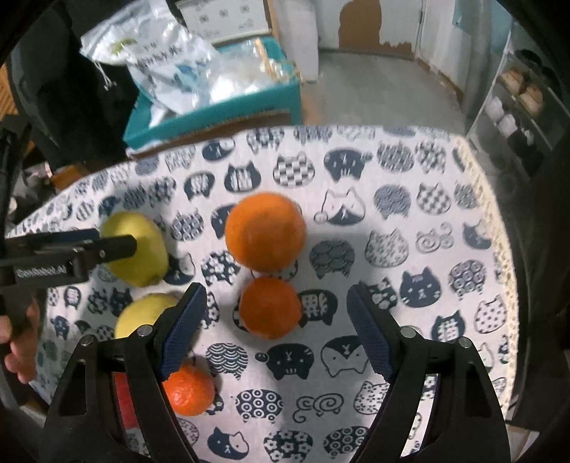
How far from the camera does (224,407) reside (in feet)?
0.476

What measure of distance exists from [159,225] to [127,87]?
430 millimetres

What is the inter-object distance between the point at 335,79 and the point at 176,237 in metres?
1.096

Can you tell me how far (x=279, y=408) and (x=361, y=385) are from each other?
7.1cm

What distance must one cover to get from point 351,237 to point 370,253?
0.023m

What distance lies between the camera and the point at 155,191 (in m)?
0.236

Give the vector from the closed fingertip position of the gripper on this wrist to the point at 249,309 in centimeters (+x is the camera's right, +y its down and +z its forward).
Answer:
(-2.0, 2.0, 2.0)

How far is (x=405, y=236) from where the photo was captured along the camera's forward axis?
181 mm

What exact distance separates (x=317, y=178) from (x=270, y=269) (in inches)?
3.94

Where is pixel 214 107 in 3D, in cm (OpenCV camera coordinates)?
(-10.3, -20.8, 32.0)

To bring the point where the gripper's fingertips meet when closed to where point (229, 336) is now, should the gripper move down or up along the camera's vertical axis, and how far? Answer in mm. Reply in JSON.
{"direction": "down", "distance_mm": 58}

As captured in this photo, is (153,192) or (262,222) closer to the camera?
(262,222)

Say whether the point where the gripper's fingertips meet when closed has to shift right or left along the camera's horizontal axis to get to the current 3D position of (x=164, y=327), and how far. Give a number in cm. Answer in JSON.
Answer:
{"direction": "left", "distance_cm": 4.7}

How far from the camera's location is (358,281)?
179mm

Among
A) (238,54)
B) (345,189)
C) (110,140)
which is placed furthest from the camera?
(110,140)

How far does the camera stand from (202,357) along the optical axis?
17.0 cm

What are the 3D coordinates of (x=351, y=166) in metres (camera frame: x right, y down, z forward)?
(0.074, -0.063, 0.199)

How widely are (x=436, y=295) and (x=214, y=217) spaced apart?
227 millimetres

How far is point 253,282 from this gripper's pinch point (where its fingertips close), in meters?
0.035

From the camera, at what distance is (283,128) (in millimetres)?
224

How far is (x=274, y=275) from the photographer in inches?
7.60

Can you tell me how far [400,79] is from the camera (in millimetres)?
866

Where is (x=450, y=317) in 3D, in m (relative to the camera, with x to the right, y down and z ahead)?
(0.156, 0.078, 0.139)

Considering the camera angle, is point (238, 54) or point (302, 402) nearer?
point (302, 402)

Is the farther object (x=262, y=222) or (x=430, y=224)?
(x=430, y=224)

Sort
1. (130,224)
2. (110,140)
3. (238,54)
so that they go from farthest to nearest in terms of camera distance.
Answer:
(110,140)
(238,54)
(130,224)

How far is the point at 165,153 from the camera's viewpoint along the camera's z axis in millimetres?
238
